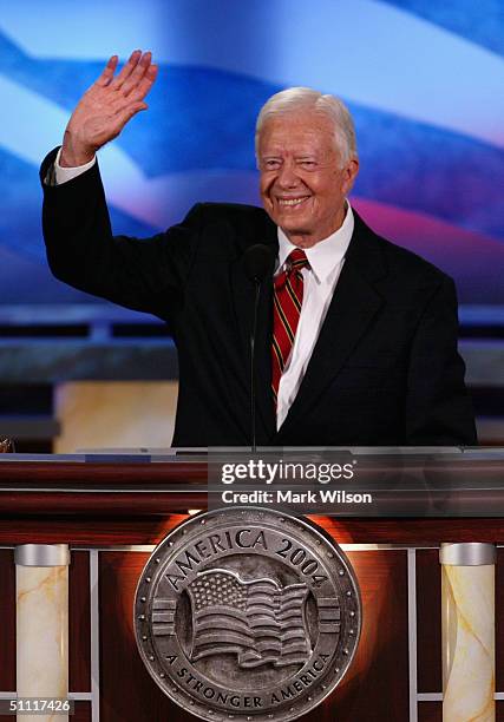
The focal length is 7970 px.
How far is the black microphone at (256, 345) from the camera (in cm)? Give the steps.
Opposite edges: (259, 242), (259, 444)
True size parallel to the image plane ≈ 24.9 cm
Apparent size = 444 − 242 = 202 px
Distance = focal length × true size ÷ apparent size = 7970 × 24.9 ÷ 202 = 982.4 cm
